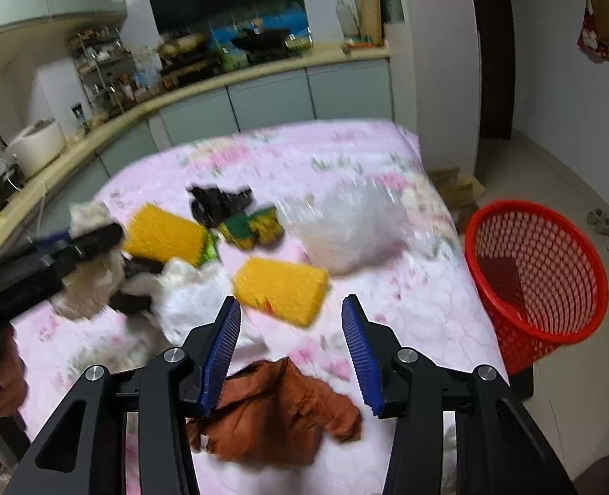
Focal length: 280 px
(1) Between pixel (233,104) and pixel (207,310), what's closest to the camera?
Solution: pixel (207,310)
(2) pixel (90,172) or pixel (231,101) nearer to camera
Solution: pixel (90,172)
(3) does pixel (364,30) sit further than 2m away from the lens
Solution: no
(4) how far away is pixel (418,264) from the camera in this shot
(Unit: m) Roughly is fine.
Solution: 0.23m
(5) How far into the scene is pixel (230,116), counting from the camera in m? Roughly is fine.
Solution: 1.16m
